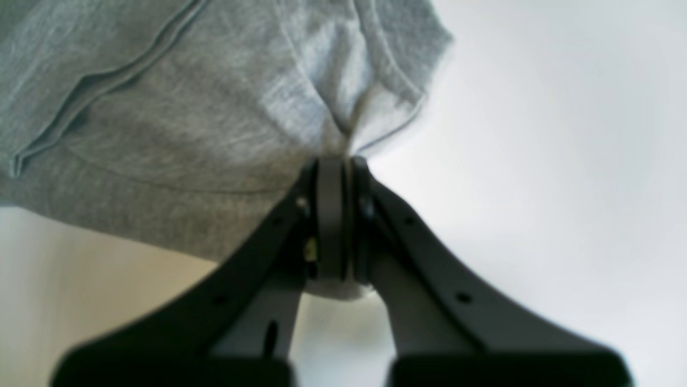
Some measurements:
What distance separates the spot at pixel <106, 113> from the camera? Measure in inches.
5.2 inches.
Please tell me the depth of the spot at pixel <43, 88> as seen from the camera. Measure in inches.
5.3 inches.
The spot at pixel <96, 131>: less than 2 inches from camera?
No.
Please give distance of the spot at pixel <65, 93> from the spot at pixel <96, 131>. Measure in inches.
1.0 inches.
Does the spot at pixel <113, 317> fall at a range of less than 3 inches from the camera?
No.
Give me the depth of the spot at pixel <245, 188>. Measure in inches.
4.9 inches.
The spot at pixel <208, 74> is how far from the camera? Measure in inches.
5.2 inches.
Is the spot at pixel <65, 93> at less than 2 inches from the camera?
No.
